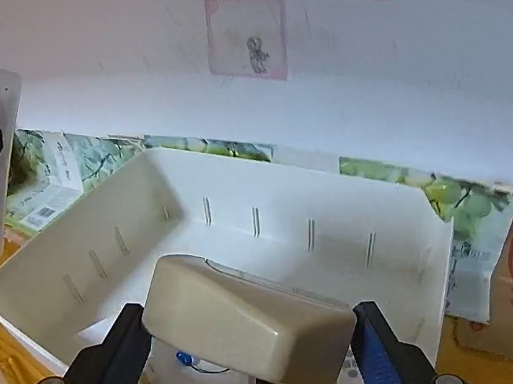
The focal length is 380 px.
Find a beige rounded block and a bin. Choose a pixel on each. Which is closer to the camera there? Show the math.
Beige rounded block: pixel (228, 305), depth ≈ 9.2 cm
Bin: pixel (284, 216), depth ≈ 36.7 cm
Comparison: 9.2 < 36.7
Answer: beige rounded block
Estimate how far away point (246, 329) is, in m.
0.088
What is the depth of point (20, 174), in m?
0.580
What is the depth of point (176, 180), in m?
0.410
